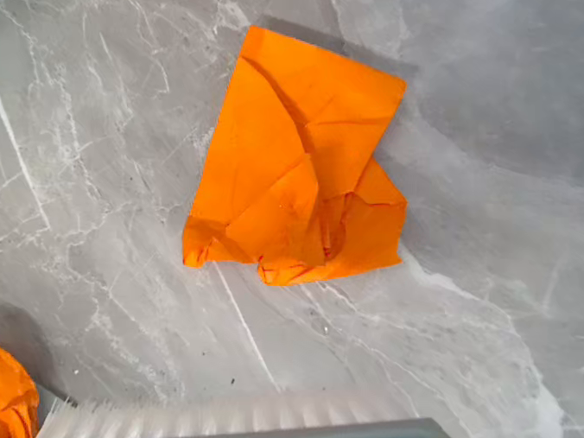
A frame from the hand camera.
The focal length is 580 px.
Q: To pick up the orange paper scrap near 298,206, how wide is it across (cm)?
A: The breadth of the orange paper scrap near 298,206 is about 9.1 cm.
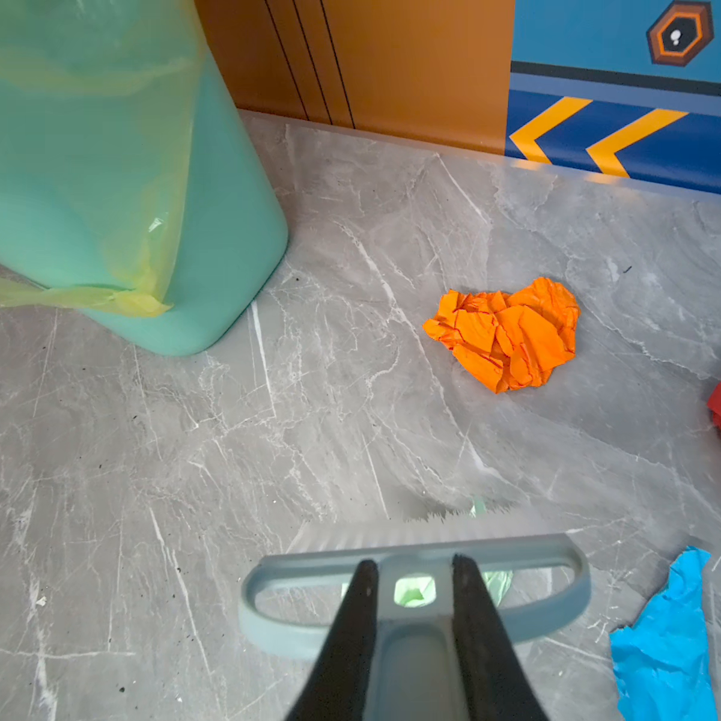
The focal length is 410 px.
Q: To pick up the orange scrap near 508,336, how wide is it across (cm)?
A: The breadth of the orange scrap near 508,336 is about 10.4 cm.
